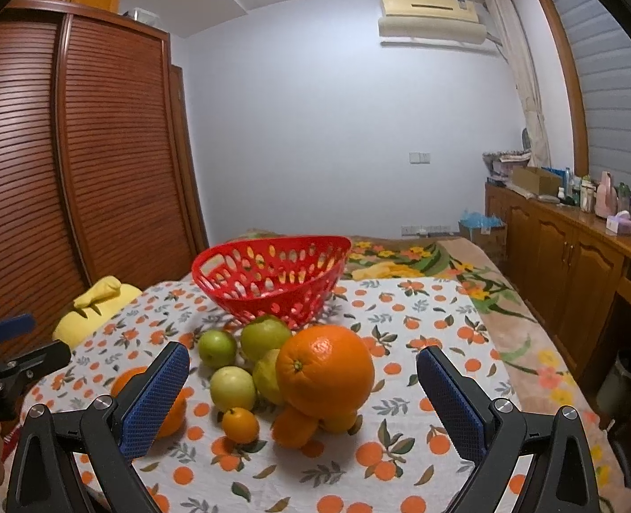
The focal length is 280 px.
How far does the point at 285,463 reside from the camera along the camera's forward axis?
0.191 m

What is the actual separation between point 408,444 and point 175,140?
157.0 cm

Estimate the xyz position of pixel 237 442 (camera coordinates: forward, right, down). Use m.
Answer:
(0.212, -0.074, 0.179)

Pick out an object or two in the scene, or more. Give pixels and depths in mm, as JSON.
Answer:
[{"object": "empty red perforated basket", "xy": [271, 276], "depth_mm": 507}, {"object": "floral blanket", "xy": [435, 260], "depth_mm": 1217}]

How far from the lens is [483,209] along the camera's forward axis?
203.9 cm

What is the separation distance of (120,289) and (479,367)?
38.67 inches

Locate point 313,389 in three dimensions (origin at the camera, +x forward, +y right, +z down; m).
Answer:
(0.169, -0.001, 0.089)

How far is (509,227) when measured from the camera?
157.7 cm

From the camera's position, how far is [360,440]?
207 mm

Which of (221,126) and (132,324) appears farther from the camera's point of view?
(221,126)

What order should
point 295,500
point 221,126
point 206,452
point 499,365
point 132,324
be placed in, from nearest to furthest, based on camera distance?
1. point 295,500
2. point 206,452
3. point 499,365
4. point 132,324
5. point 221,126

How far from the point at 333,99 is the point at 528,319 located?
2.003m

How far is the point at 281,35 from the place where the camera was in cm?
176.1

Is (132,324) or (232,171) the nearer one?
(132,324)

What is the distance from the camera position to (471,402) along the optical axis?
0.067m

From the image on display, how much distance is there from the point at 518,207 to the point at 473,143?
739 millimetres

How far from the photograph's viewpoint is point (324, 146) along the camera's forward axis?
83.10 inches

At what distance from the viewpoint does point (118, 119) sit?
2.791 ft
